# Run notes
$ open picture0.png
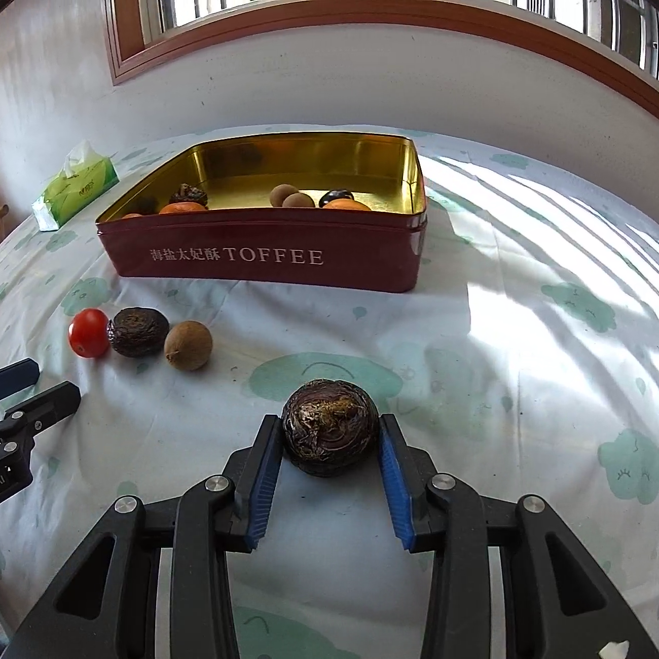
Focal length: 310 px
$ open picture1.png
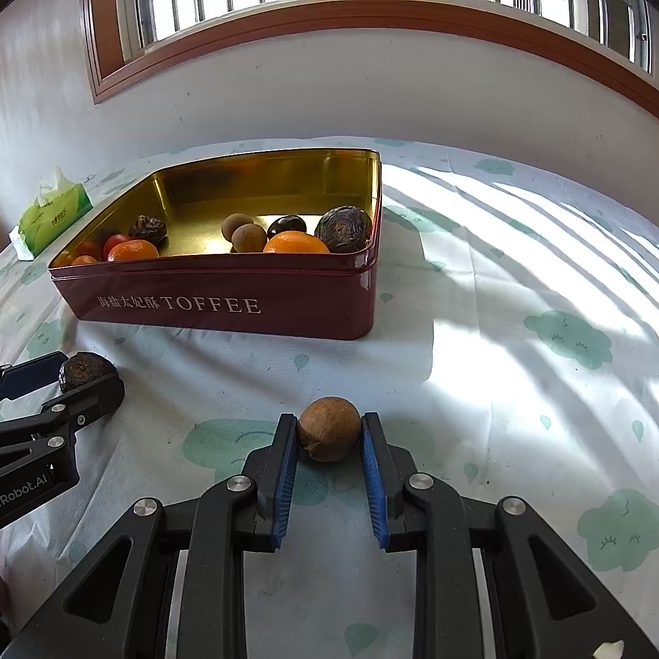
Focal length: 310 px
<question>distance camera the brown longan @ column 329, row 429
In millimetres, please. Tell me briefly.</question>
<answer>Roughly 107 millimetres from the viewpoint.</answer>
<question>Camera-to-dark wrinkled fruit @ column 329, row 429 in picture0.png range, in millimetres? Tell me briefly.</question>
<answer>Approximately 105 millimetres.</answer>
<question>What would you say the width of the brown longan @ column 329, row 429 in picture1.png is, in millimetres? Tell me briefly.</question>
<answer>roughly 23 millimetres</answer>
